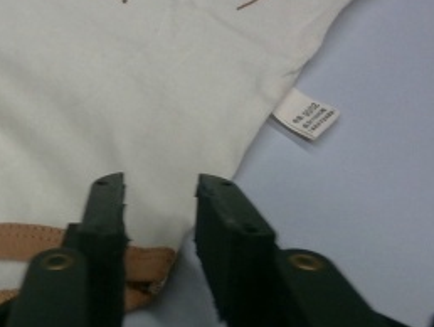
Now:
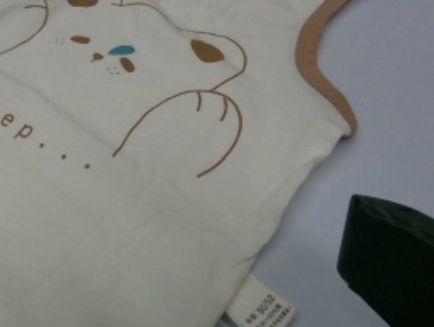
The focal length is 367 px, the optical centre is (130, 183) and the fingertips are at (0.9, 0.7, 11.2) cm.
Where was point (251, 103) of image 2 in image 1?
out of view
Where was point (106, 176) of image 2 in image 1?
[145, 9]
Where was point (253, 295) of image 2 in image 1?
[297, 103]
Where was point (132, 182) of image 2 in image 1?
[171, 14]
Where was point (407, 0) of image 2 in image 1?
out of view
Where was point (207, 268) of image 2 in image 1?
[253, 82]
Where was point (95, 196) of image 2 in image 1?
[135, 25]
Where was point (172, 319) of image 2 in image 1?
[221, 121]
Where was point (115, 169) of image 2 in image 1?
[153, 3]
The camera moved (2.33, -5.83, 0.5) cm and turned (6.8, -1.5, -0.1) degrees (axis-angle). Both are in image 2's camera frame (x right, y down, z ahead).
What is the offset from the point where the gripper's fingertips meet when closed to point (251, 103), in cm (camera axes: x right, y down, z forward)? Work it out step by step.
Same point in image 1: out of view, so can't triangulate
Depth ~ 20.1 cm
Right of the camera = (x - centre x) * depth / focal length = (251 - 130) * 20.1 / 367 = 6.6 cm
Down from the camera = (y - centre y) * depth / focal length = (103 - 183) * 20.1 / 367 = -4.4 cm
Offset = (right, down, depth) - fingertips = (6.6, -4.4, 20.1) - (0.9, 0.7, 11.2) = (5.7, -5.1, 8.9) cm
Between the fingers? no
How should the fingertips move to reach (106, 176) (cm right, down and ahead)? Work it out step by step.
Same point in image 1: (145, 9)
Lens distortion: small
Without the rotation = (145, 9) rotated by (-6.8, 1.5, 0.1) degrees = (154, 60)
Parallax in y = 60 - 176 = -116 px
Pixels from centre = 60 - 183 = -123 px
Depth = (focal length * move down - pixels from centre * move ahead) / parallax = (367 * (-5.83) - (-123) * 0.5) / (-116) = (-2139.61 - (-61.5)) / (-116) = -2078.11 / (-116) = 17.9 cm
Right of the camera = (x - centre x) * depth / focal length = (106 - 130) * 17.9 / 367 = -1.2 cm
Down from the camera = (y - centre y) * depth / focal length = (176 - 183) * 17.9 / 367 = -0.3 cm
Offset = (right, down, depth) - fingertips = (-1.2, -0.3, 17.9) - (0.9, 0.7, 11.2) = (-2.1, -1.0, 6.7) cm
Between the fingers? no
